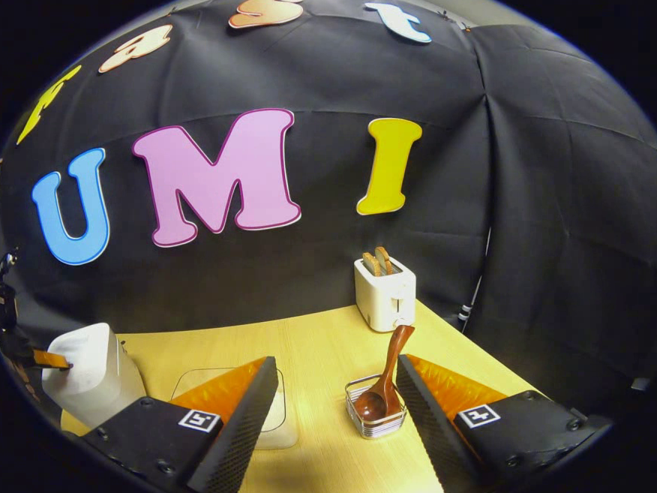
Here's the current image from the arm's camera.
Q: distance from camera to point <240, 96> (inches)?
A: 15.6
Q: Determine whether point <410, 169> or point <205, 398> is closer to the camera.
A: point <205, 398>
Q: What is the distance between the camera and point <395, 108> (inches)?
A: 20.4
